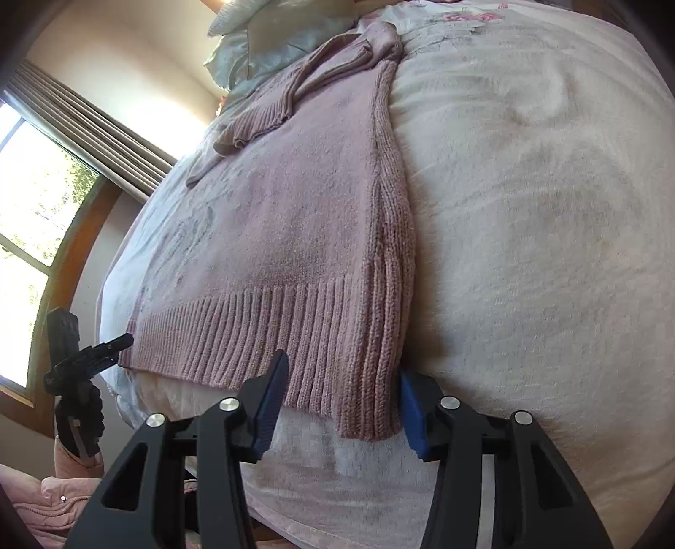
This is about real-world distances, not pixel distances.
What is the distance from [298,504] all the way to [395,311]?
0.12 m

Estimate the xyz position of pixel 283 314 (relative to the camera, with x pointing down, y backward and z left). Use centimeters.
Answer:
(1.7, -15.4, 3.3)

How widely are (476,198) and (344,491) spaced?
157mm

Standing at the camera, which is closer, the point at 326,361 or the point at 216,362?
the point at 326,361

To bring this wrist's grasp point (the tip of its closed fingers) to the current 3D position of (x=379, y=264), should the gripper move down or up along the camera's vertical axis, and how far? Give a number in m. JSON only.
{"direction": "up", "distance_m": 0.046}

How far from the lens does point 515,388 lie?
7.1cm

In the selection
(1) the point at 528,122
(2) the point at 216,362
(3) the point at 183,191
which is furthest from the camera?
(3) the point at 183,191

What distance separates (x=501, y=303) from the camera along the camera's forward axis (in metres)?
0.08

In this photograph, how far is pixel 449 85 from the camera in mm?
143

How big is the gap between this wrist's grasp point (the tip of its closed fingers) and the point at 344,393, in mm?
29

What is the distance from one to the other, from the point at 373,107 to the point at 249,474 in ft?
0.93

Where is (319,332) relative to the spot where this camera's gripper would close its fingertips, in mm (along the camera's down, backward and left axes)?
(-12, -6, 11)

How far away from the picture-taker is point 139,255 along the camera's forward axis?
1.501 ft

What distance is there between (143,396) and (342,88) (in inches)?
18.25

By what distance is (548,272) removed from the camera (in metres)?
0.07

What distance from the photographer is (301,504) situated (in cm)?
10.8

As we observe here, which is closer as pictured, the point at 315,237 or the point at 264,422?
the point at 264,422

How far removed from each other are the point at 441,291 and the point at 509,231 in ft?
0.13

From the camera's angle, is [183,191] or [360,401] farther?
[183,191]

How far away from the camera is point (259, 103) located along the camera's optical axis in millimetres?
340

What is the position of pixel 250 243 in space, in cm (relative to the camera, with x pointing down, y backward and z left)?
(-3.5, -19.6, 7.0)

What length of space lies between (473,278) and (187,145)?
1.92 m

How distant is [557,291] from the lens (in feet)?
0.23

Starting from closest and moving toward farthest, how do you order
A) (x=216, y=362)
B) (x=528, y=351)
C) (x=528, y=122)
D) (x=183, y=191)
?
(x=528, y=351), (x=528, y=122), (x=216, y=362), (x=183, y=191)

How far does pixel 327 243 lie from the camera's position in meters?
0.14

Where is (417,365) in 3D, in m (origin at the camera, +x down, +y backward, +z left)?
(0.033, -0.101, -0.033)

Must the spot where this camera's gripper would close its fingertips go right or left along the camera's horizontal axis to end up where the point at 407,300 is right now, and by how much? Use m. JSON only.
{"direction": "right", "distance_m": 0.028}
